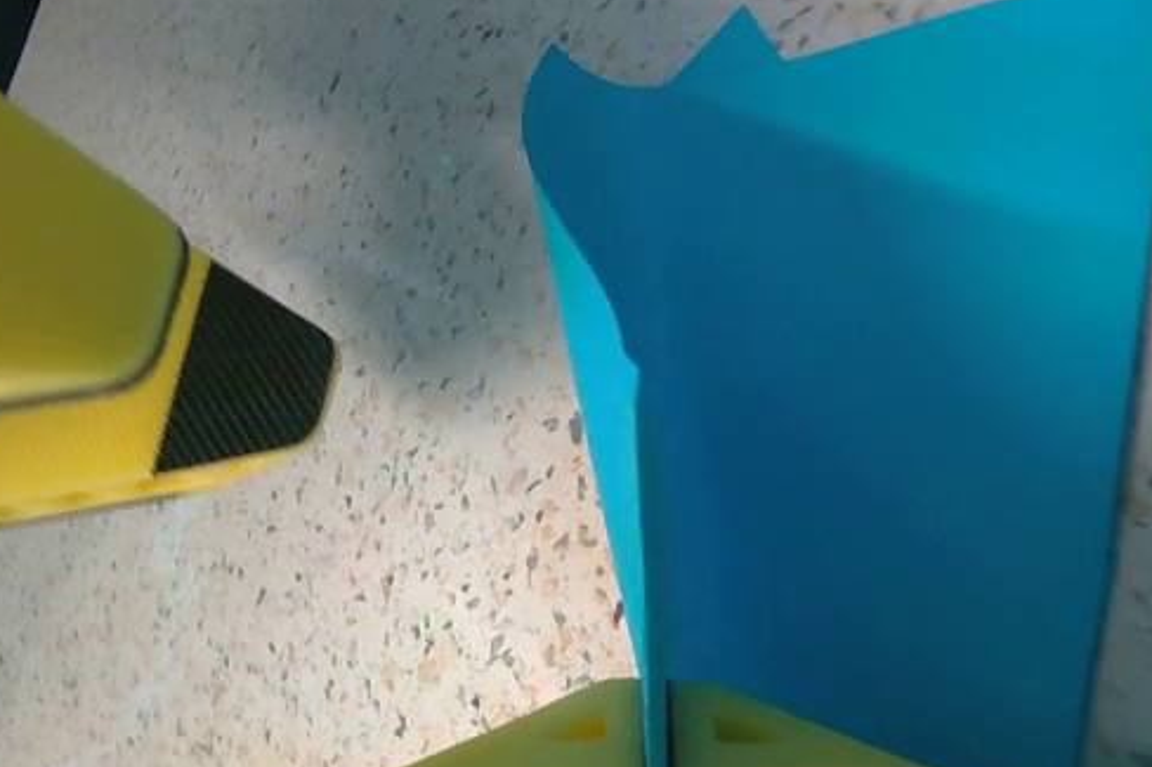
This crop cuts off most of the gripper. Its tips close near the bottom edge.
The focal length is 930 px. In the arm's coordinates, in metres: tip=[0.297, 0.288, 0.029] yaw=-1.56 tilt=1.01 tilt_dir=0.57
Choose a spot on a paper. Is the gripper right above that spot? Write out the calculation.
Paper: pixel (905, 355)
Going straight down, the gripper lands at: (782, 726)
Offset right in the image: about 0.021 m
Offset up in the image: about 0.041 m
Image right, in the arm's axes = (cos(yaw), sin(yaw)) = (cos(-1.56), sin(-1.56)) = (0.011, -1.000)
Image up, in the arm's axes = (-sin(yaw), cos(yaw)) = (1.000, 0.011)
Move = offset right * image right + offset up * image up = 0.021 * (0.011, -1.000) + 0.041 * (1.000, 0.011) = (0.041, -0.021) m
New position = tip + move = (0.297, 0.288) + (0.041, -0.021) = (0.338, 0.267) m
Length of the move = sqrt(0.041^2 + (-0.021)^2) = 0.046 m
Lined up (within 0.02 m)? 0.046 >= 0.02, so no
